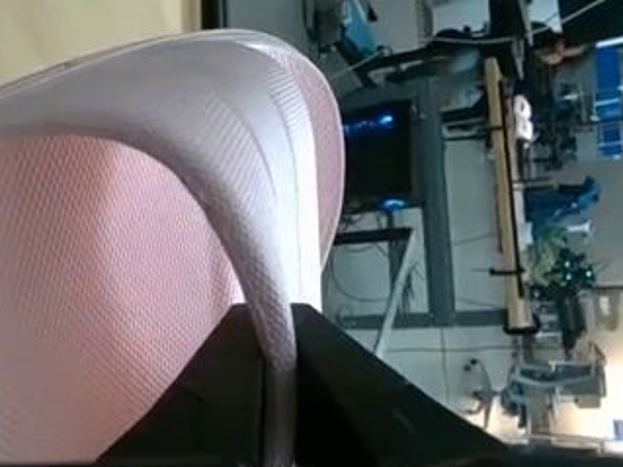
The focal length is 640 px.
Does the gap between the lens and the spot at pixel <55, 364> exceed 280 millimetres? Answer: nope
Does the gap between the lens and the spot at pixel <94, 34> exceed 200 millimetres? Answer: yep
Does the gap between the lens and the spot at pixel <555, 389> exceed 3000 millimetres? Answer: yep
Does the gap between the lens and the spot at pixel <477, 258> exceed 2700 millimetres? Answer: yep
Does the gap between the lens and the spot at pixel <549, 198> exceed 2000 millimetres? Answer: yep
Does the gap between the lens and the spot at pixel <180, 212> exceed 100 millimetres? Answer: yep
